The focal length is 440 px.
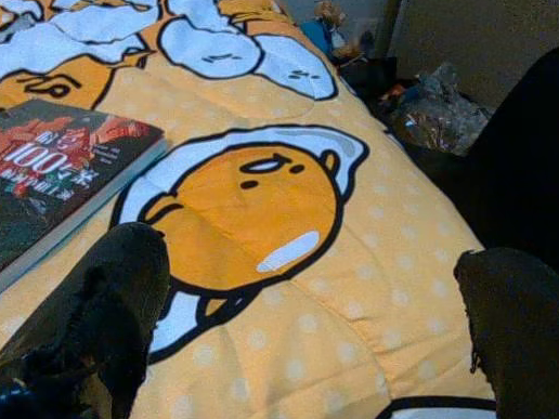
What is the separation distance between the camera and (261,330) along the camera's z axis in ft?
0.78

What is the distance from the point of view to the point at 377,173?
0.34 meters

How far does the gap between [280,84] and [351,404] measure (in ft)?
0.97

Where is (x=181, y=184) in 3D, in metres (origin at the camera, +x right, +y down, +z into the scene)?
(-0.068, -0.017, 0.305)

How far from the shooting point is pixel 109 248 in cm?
8.7

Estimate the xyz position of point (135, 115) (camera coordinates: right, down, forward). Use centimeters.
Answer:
(-11.8, -7.7, 36.2)

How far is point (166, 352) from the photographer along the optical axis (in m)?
0.22

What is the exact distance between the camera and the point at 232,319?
23.8 centimetres

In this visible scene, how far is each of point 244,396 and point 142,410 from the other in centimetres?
4.9

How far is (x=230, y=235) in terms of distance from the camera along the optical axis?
0.28m

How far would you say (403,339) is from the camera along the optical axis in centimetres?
24.7

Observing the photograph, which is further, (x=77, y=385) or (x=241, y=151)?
(x=241, y=151)

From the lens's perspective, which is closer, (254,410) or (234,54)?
(254,410)

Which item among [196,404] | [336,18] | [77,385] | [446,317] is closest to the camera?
[77,385]

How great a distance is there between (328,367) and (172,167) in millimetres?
176

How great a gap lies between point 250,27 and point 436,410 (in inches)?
17.91

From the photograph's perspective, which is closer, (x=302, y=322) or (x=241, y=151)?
(x=302, y=322)

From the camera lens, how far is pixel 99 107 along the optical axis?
376 mm

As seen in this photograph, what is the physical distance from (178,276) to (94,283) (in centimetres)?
18.2

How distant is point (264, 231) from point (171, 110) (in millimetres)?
151

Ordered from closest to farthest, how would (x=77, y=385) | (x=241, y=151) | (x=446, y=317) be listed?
(x=77, y=385) → (x=446, y=317) → (x=241, y=151)

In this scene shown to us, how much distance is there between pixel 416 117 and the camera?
1002 millimetres

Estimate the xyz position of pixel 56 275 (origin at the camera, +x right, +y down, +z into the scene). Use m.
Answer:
(-0.123, 0.037, 0.243)
